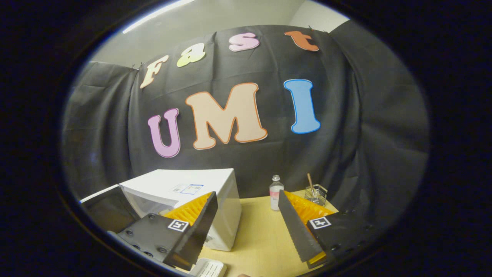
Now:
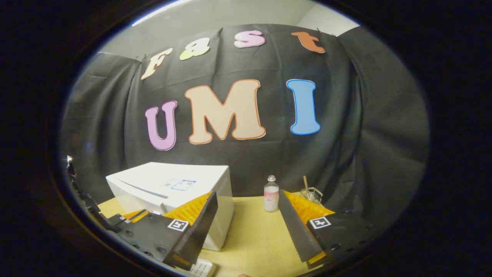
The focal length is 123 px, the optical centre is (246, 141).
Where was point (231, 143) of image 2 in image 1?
[234, 146]
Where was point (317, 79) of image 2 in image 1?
[314, 77]
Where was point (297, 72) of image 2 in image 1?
[293, 72]
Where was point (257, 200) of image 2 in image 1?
[264, 200]
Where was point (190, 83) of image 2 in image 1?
[189, 90]
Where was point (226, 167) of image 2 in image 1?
[232, 169]
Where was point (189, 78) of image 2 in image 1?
[188, 85]
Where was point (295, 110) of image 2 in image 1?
[294, 110]
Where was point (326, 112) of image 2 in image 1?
[325, 110]
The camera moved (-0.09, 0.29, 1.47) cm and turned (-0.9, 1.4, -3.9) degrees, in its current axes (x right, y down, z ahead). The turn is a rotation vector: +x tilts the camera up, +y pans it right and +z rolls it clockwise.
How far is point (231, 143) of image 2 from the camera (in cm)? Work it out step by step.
In image 1: (234, 146)
Lens distortion: small
Without the rotation = (234, 146) rotated by (0.9, -1.4, 3.9) degrees = (231, 143)
Disparity in x = 231 − 231 = 0 px, too small to triangulate
Depth ≈ 53.3 cm
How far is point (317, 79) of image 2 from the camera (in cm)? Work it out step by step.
In image 1: (314, 77)
Lens distortion: too large to triangulate
Depth ≈ 47.8 cm
